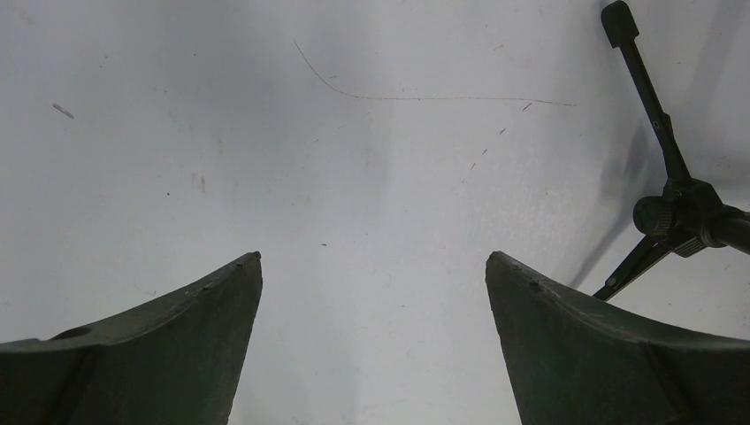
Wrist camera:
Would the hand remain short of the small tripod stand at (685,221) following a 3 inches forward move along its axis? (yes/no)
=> No
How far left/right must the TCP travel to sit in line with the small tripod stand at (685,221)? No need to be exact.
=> 17 centimeters right
